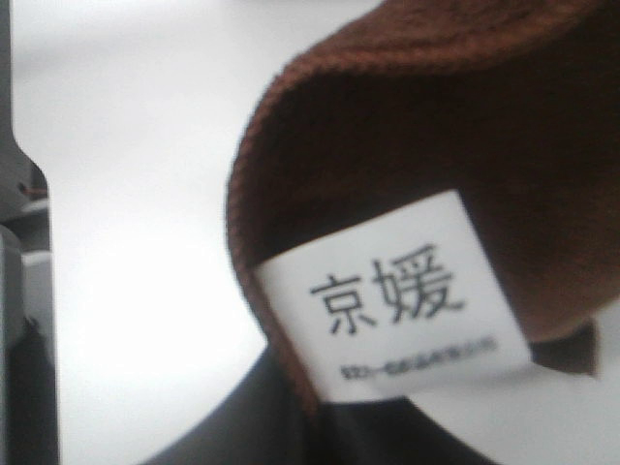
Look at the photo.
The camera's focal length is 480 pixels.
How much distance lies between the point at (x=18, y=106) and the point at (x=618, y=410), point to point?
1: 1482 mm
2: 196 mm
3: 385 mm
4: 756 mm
3
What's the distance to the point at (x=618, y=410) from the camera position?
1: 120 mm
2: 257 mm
2
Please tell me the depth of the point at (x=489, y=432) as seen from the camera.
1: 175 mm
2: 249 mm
2
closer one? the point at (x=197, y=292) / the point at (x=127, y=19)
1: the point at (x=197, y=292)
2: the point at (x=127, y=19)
1
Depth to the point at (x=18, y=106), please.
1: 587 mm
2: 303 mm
2
